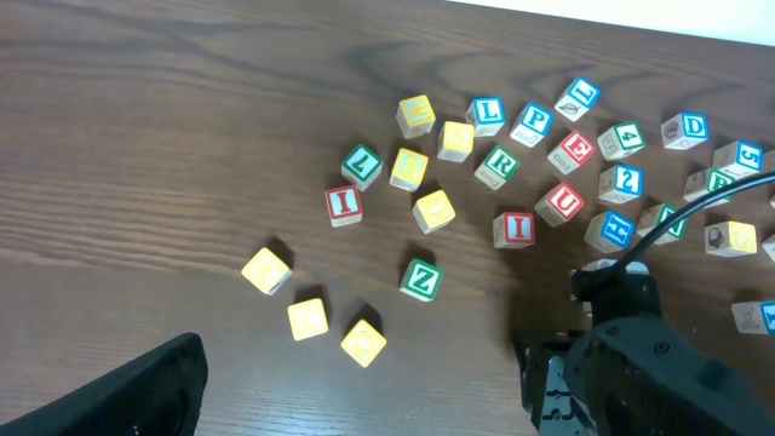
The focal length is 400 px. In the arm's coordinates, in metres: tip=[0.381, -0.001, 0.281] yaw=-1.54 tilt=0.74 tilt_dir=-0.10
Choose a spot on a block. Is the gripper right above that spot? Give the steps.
Block: at (365, 343)
Going straight down, the gripper lands at: (351, 337)
Offset right in the image ≈ 0.011 m
Offset up in the image ≈ -0.004 m
Image right, in the arm's axes = (cos(yaw), sin(yaw)) = (cos(-1.54), sin(-1.54)) = (0.031, -1.000)
Image up, in the arm's axes = (-sin(yaw), cos(yaw)) = (1.000, 0.031)
Move = offset right × image right + offset up × image up = 0.011 × (0.031, -1.000) + (-0.004) × (1.000, 0.031) = (-0.004, -0.011) m
New position = tip + move = (0.381, -0.001) + (-0.004, -0.011) = (0.377, -0.012) m
Distance to move = √((-0.004)² + (-0.011)²) = 0.012 m
Lined up (within 0.02 m)? 0.012 < 0.02, so yes
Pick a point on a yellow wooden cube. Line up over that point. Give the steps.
Yellow wooden cube: at (268, 271)
Going straight down, the gripper lands at: (351, 337)
Offset right in the image ≈ -0.076 m
Offset up in the image ≈ 0.055 m
Image right, in the arm's axes = (cos(yaw), sin(yaw)) = (cos(-1.54), sin(-1.54)) = (0.031, -1.000)
Image up, in the arm's axes = (-sin(yaw), cos(yaw)) = (1.000, 0.031)
Move = offset right × image right + offset up × image up = -0.076 × (0.031, -1.000) + 0.055 × (1.000, 0.031) = (0.053, 0.078) m
New position = tip + move = (0.381, -0.001) + (0.053, 0.078) = (0.434, 0.077) m
Distance to move = √(0.053² + 0.078²) = 0.094 m
Already lined up (within 0.02 m)? 0.094 ≥ 0.02, so no
